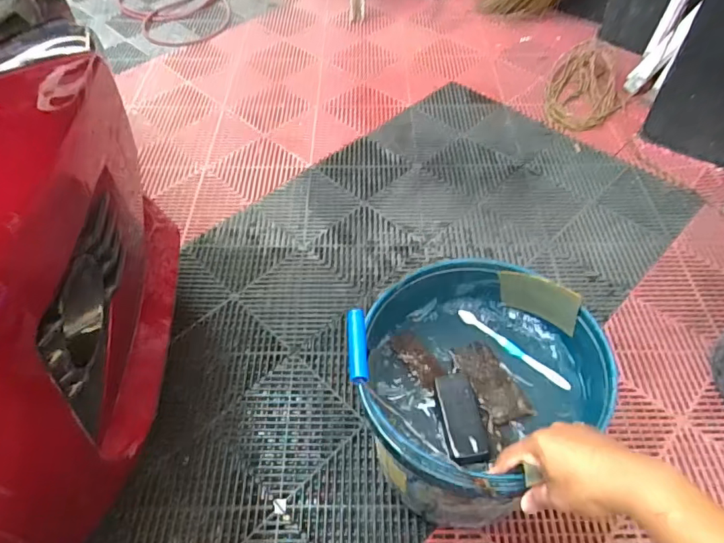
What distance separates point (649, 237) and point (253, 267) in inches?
38.37

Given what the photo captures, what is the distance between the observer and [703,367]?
3.279 ft

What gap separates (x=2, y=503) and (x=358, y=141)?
1.193 metres

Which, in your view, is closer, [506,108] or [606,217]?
[606,217]

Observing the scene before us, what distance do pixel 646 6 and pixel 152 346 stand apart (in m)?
2.032

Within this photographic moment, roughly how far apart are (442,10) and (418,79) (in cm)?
55.1

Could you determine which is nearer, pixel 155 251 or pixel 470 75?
pixel 155 251

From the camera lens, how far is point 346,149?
4.730 ft

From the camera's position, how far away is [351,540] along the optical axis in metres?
0.801

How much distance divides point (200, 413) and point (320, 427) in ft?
0.728

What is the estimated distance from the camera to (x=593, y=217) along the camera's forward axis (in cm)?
131.1

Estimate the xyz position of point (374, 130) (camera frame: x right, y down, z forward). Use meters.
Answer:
(0.037, -0.421, 1.515)

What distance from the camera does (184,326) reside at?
105.2cm

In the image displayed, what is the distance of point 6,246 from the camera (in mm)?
430

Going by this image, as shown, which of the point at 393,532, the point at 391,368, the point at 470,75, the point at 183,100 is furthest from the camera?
the point at 470,75

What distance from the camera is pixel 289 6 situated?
207.9cm

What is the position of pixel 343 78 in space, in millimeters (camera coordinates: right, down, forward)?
(-61, -647, 1702)

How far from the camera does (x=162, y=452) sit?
87.8 centimetres

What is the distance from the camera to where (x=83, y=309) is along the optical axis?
53.4 centimetres

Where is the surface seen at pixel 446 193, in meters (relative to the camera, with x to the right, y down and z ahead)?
(0.221, -0.205, 1.330)

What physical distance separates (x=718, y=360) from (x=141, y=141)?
1501 mm

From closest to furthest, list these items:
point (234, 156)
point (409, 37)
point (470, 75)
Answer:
point (234, 156) < point (470, 75) < point (409, 37)

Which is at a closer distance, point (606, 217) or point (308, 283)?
point (308, 283)
